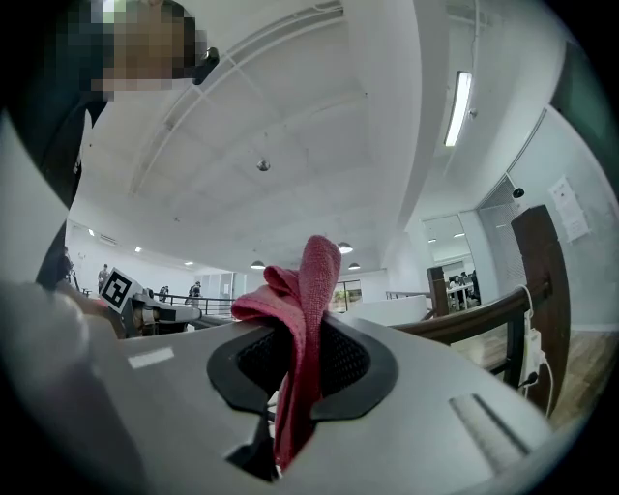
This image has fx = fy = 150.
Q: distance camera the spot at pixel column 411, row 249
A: 90.2in
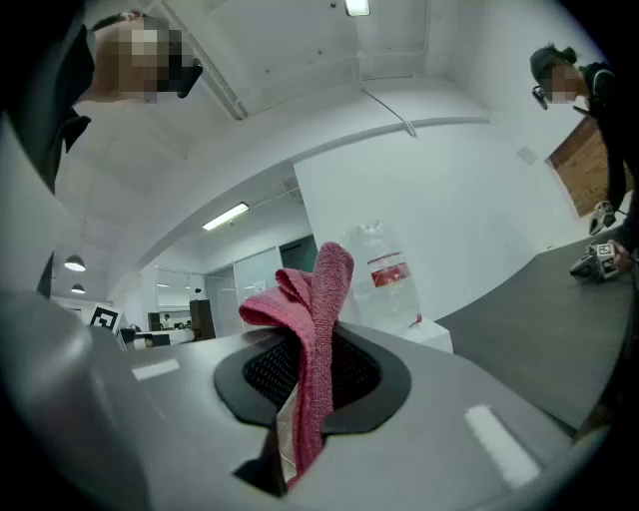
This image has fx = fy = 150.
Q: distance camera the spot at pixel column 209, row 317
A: 42.6in
